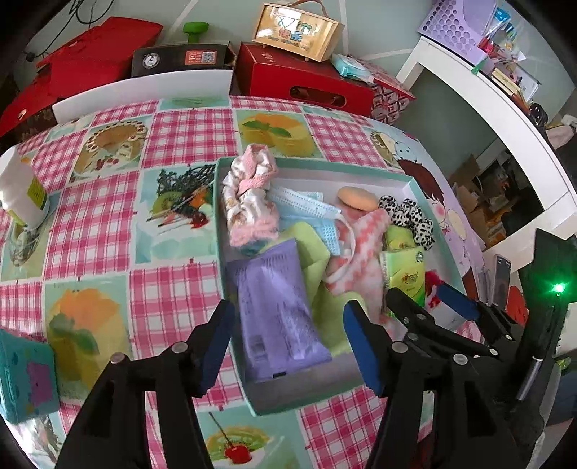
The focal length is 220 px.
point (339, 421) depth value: 0.152 m
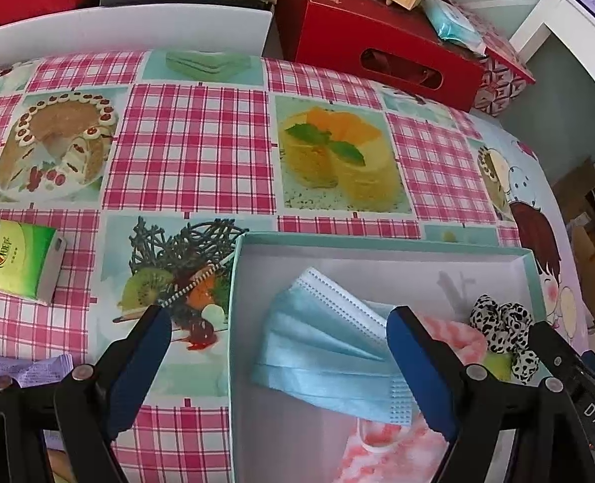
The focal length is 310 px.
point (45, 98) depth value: 0.184 m
